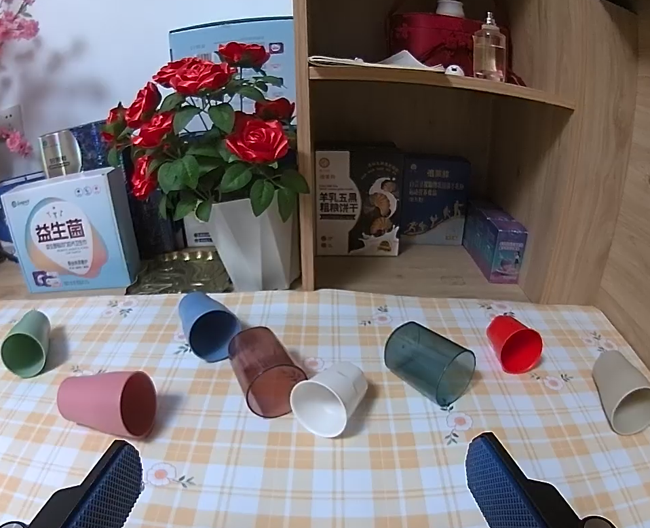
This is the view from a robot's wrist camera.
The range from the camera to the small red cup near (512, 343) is 525 millimetres.
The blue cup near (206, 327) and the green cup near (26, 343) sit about 287 millimetres from each other.
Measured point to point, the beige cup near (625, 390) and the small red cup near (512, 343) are 176 millimetres apart.
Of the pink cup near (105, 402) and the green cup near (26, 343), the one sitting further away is the green cup.
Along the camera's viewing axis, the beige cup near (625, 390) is 380 millimetres out.
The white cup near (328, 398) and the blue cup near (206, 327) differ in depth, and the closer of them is the white cup.
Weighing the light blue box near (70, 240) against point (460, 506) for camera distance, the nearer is point (460, 506).
